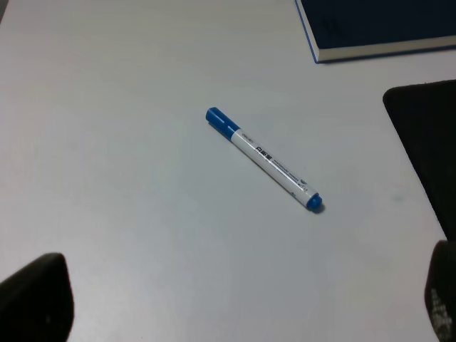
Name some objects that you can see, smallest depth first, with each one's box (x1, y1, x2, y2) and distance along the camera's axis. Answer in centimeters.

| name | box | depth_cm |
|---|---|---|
| blue whiteboard marker | [206, 108, 322, 211] | 36.4 |
| black mouse pad | [383, 81, 456, 240] | 42.8 |
| dark blue book | [295, 0, 456, 63] | 47.4 |

